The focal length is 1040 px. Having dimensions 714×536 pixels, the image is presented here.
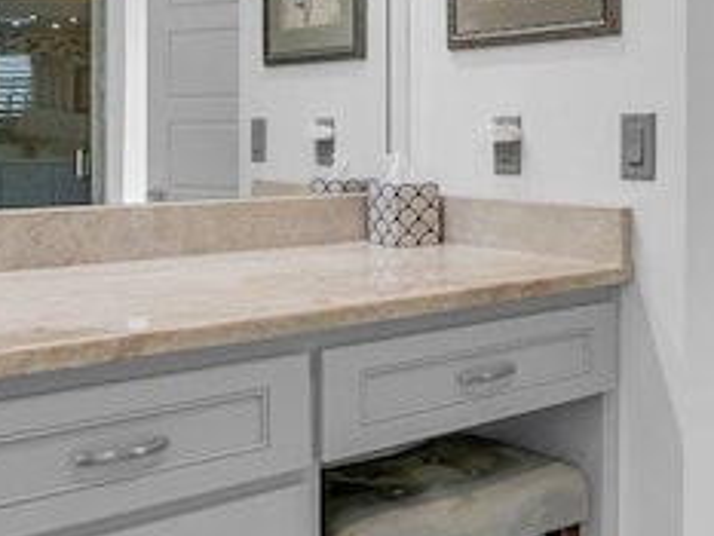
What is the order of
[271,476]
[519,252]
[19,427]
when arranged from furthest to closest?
[519,252] > [271,476] > [19,427]

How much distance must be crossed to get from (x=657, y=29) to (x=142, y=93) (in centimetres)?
94

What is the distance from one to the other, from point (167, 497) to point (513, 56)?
1.14 meters

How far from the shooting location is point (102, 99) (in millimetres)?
1871

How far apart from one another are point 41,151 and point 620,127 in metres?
1.03

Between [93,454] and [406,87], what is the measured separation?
1.26 metres

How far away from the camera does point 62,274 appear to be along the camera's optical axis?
1782 mm

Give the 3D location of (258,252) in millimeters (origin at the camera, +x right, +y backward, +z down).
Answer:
(-196, -2087, -36)

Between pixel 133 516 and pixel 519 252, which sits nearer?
pixel 133 516

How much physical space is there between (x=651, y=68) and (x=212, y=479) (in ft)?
3.30

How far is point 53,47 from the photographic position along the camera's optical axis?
5.90ft

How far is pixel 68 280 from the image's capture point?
5.63 feet

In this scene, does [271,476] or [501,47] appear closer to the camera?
[271,476]

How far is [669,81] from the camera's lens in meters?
1.73

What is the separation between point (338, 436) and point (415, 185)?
2.56 feet

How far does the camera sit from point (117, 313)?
1397mm

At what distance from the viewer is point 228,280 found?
5.67ft

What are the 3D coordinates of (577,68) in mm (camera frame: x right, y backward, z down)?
(415, -1909, -376)

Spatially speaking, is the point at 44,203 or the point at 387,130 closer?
the point at 44,203

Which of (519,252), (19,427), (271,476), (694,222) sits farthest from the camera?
(519,252)

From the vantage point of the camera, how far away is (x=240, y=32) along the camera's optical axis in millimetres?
2118

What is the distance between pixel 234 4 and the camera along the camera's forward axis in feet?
6.87

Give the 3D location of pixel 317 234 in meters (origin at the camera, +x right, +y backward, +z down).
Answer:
(-0.08, -2.19, -0.08)
